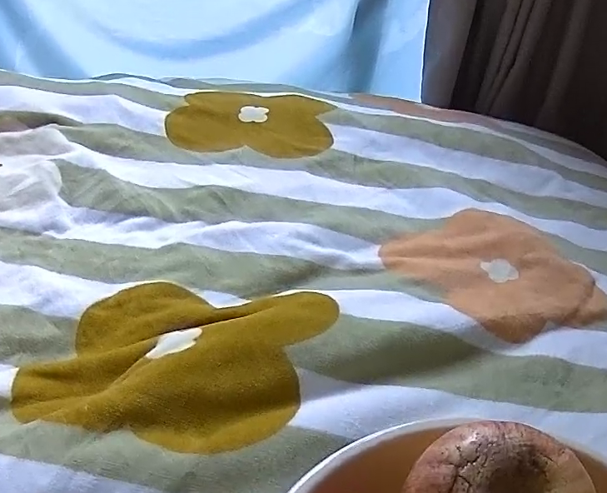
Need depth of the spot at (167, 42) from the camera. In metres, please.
It's roughly 1.348m from the lens.
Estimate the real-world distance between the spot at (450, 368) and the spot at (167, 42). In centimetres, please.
That's roughly 106.8cm.
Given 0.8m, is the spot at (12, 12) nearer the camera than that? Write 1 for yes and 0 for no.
0
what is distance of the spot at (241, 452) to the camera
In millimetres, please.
Close to 460mm.
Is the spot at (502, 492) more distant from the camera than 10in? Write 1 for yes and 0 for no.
0
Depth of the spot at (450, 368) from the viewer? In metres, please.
It's about 0.580m away.
